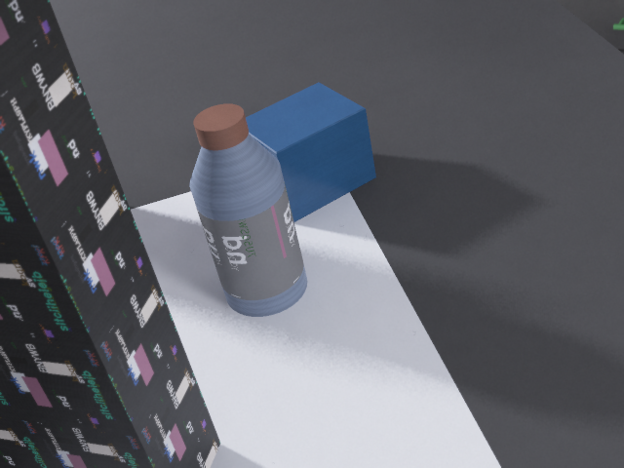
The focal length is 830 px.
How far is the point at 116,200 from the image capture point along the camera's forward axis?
0.355 metres

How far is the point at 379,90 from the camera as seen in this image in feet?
2.455

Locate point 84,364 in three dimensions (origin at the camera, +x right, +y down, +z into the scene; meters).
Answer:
(-0.097, 0.056, 0.356)

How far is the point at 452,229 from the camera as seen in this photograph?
0.579 metres

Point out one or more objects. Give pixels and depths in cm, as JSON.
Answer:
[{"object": "bottle", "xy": [246, 215], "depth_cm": 49.3}, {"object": "block", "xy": [316, 145], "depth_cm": 59.4}]

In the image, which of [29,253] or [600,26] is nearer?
[29,253]

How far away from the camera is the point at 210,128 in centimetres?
47.5

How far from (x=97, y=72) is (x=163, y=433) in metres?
0.568

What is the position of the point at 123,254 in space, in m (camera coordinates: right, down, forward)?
(-0.082, 0.009, 0.362)

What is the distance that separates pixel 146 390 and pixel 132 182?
341 mm

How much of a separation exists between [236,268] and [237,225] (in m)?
0.035

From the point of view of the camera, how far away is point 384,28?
84.4 cm

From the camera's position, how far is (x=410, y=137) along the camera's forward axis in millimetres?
679

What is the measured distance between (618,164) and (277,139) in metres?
0.247

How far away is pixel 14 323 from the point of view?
0.351 m

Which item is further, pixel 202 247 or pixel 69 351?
pixel 202 247

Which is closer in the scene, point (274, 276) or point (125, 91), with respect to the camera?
point (274, 276)

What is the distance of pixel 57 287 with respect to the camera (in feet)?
1.071
